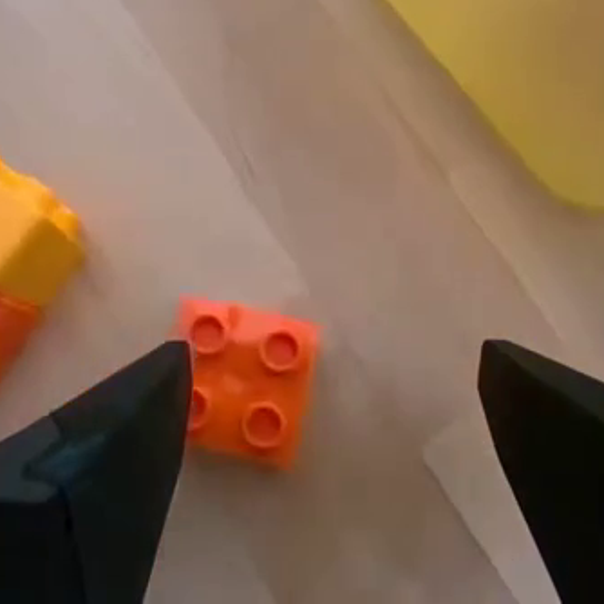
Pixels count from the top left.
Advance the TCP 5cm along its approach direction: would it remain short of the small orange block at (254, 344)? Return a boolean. false
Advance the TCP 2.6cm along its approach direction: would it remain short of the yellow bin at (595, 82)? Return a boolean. true
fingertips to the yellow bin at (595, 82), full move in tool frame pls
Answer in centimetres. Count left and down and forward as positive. (-6.6, -5.0, +5.4)
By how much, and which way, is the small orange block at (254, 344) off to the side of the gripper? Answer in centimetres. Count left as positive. +1.6
